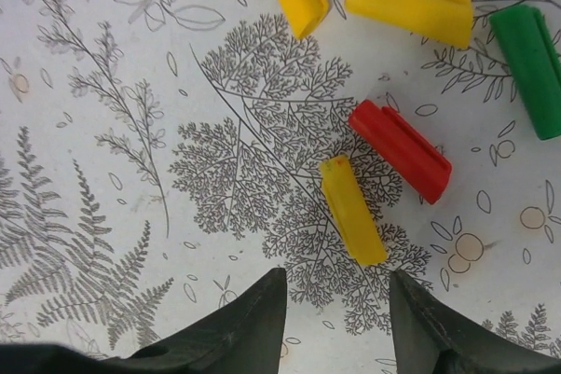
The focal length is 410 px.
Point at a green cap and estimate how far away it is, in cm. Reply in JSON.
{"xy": [520, 30], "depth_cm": 12.0}
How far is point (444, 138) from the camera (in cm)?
14.3
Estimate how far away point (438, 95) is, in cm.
13.9
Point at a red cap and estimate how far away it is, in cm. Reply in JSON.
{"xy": [403, 146], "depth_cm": 13.8}
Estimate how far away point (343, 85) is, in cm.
14.5
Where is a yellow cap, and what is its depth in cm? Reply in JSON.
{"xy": [350, 212], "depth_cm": 14.7}
